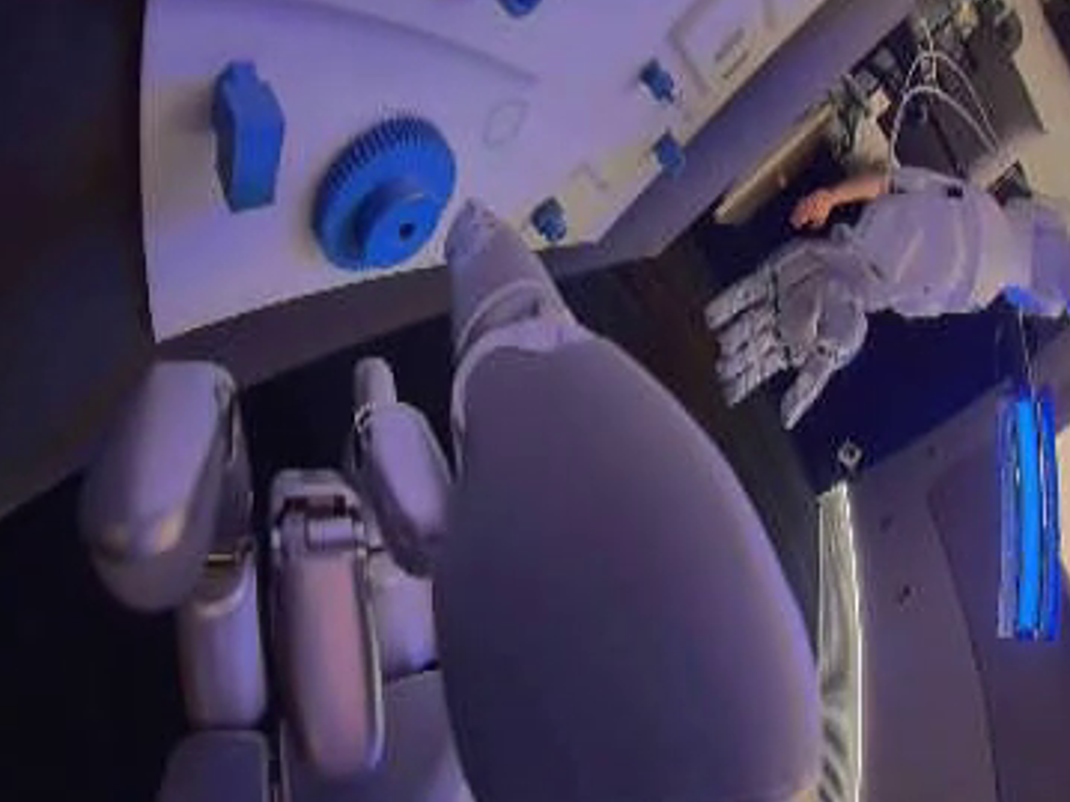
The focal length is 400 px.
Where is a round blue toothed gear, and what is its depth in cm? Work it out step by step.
Location: (388, 192)
Opposite edges: (326, 254), (442, 138)
Span in pixels = √((442 − 326)² + (254 − 138)²) = 164 px
Actual span ≈ 5.6 cm
Depth = focal length × actual span ÷ span in pixels = 400 × 5.6 ÷ 164 = 13.7 cm
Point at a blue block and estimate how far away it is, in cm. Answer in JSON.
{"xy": [248, 120], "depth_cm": 6.8}
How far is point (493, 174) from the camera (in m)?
0.19
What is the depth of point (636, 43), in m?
0.15
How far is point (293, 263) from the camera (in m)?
0.15
